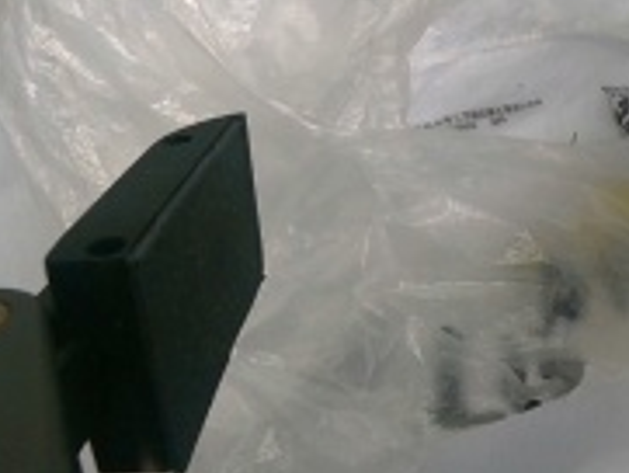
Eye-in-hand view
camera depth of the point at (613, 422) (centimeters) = 20.1
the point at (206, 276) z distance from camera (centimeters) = 9.3
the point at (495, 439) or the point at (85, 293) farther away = point at (495, 439)
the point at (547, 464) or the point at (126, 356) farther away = point at (547, 464)
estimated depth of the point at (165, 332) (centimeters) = 8.1
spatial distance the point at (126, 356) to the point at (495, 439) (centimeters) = 14.0
